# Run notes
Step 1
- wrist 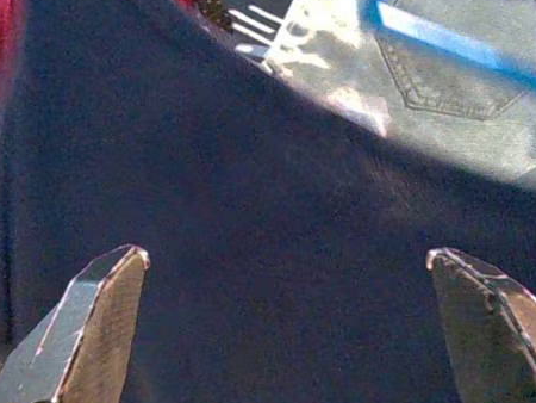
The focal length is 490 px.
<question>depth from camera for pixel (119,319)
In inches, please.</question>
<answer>3.5</answer>
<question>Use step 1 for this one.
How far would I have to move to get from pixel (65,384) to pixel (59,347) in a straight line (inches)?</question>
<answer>0.3</answer>
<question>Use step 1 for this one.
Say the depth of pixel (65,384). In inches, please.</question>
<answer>2.7</answer>
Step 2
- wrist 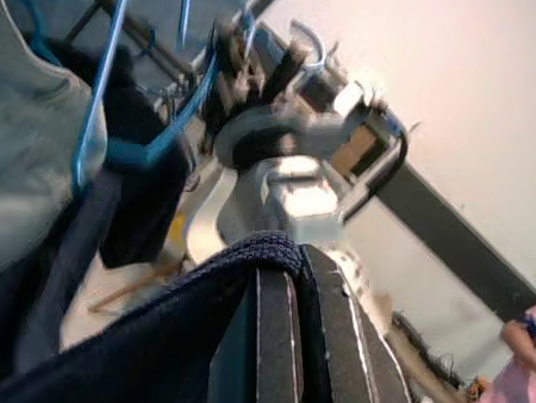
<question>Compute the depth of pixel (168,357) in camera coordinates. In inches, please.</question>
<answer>4.0</answer>
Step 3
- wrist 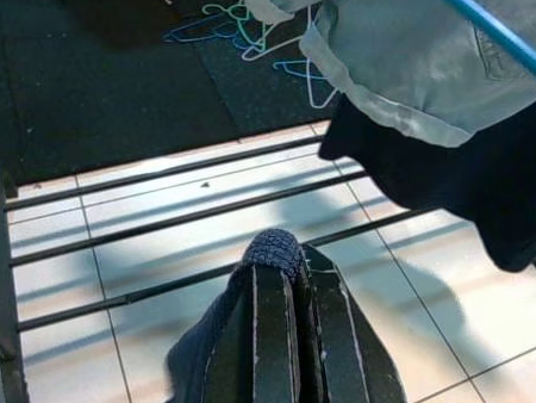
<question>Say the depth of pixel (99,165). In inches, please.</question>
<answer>39.3</answer>
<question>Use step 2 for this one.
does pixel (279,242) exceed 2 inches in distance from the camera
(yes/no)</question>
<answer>Yes.</answer>
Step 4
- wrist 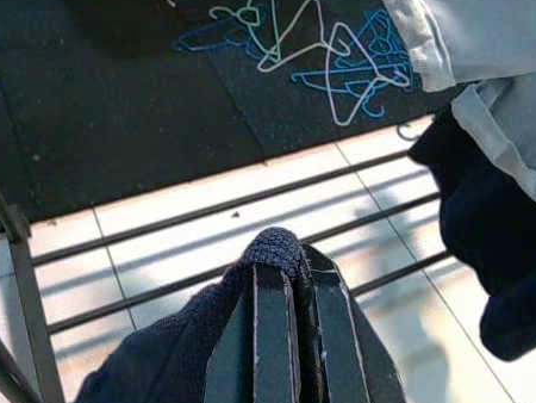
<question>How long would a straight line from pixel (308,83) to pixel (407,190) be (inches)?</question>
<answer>14.0</answer>
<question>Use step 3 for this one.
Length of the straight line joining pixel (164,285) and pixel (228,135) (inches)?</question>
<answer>16.9</answer>
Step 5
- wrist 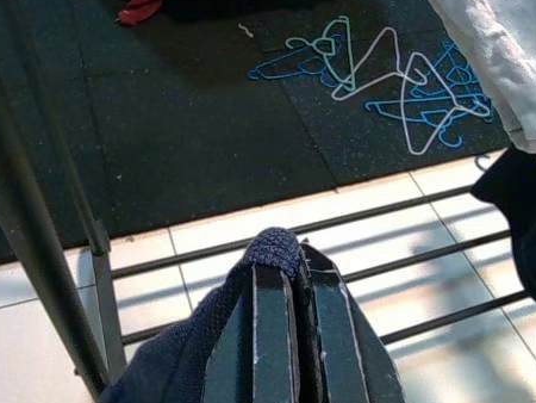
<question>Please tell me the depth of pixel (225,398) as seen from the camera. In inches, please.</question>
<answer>2.6</answer>
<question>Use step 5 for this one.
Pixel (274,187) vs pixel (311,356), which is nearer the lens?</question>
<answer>pixel (311,356)</answer>
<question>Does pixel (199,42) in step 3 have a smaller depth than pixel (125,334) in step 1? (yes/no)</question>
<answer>No.</answer>
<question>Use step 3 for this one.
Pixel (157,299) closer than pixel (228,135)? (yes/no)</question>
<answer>Yes.</answer>
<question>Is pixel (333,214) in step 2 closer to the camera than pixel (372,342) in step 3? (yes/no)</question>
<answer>No.</answer>
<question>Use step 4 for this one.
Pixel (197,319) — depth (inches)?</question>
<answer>4.6</answer>
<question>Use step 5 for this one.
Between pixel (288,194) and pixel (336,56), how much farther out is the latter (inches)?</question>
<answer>11.2</answer>
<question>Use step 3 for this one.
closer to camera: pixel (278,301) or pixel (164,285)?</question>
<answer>pixel (278,301)</answer>
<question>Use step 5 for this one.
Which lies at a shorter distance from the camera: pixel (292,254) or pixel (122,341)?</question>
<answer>pixel (292,254)</answer>
